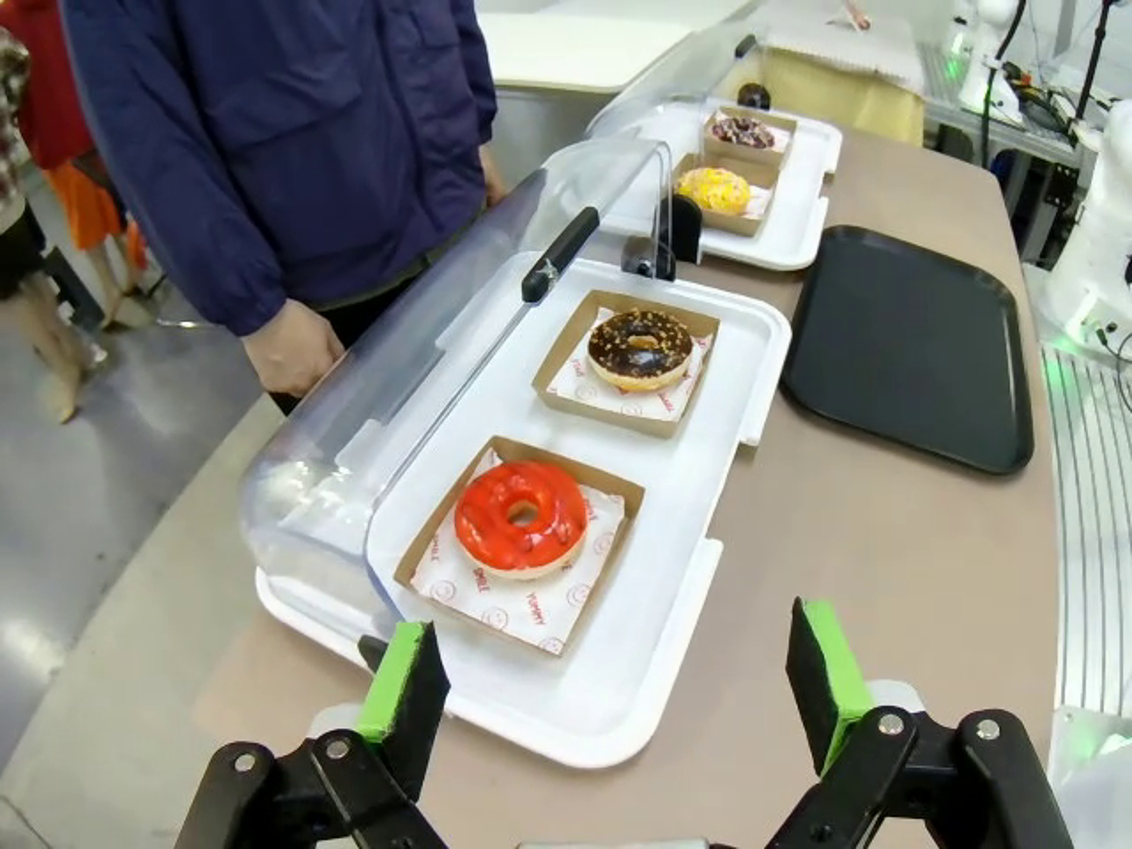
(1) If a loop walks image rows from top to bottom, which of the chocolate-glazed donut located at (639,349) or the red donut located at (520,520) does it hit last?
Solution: The red donut.
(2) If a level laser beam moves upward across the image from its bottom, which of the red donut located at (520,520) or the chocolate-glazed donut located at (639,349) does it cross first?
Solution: The red donut.
